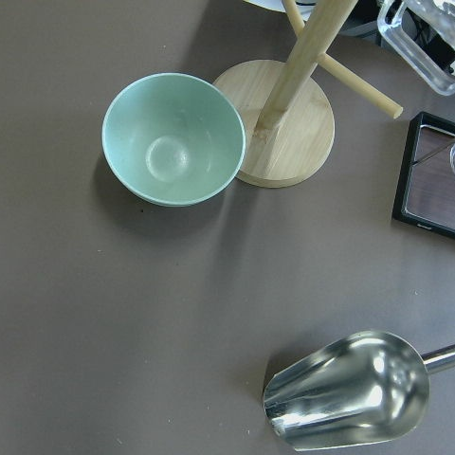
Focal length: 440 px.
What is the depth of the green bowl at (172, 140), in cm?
42.1
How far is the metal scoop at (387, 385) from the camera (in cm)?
37.8
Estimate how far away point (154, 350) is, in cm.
41.4
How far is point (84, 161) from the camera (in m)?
0.450
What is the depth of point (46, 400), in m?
0.391
